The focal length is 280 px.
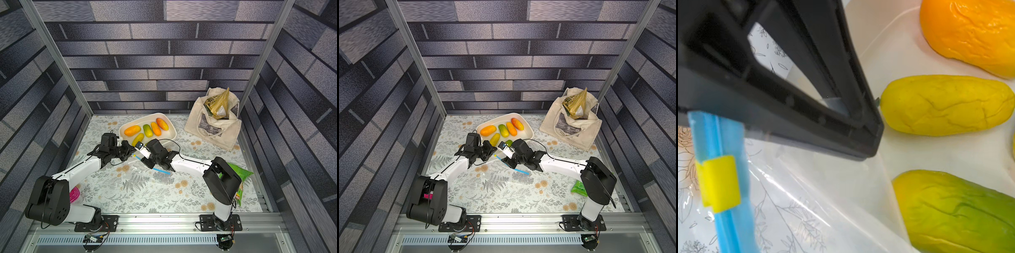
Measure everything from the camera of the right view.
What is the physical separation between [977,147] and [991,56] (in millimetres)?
80

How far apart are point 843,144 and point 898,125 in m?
0.142

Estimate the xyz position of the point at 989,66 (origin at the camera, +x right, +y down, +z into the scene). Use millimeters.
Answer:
(134, -50, 292)

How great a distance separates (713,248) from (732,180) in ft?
0.472

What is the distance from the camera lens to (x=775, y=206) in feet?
0.686

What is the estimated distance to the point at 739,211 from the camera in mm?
79

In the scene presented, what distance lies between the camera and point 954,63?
31.5cm

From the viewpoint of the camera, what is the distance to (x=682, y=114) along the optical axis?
7.9 cm

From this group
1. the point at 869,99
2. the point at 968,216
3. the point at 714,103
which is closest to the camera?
the point at 714,103

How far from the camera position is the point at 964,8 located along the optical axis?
275mm

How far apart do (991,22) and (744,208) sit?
0.268 metres

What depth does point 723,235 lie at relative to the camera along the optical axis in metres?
0.076

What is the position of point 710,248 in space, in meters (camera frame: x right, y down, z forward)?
(-0.100, 0.083, 0.185)

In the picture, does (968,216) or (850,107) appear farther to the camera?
(968,216)

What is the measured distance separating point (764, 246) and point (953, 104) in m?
0.179

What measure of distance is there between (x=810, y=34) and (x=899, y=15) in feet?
0.752

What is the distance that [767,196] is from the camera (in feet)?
0.695

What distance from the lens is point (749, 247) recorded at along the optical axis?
80 mm

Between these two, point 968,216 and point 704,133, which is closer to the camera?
point 704,133

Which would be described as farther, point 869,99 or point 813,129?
point 869,99

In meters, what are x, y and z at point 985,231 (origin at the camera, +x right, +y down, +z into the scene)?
(0.085, 0.062, 0.176)

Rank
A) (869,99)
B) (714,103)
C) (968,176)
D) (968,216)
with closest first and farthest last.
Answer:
(714,103) < (869,99) < (968,216) < (968,176)

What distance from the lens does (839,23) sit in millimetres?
105
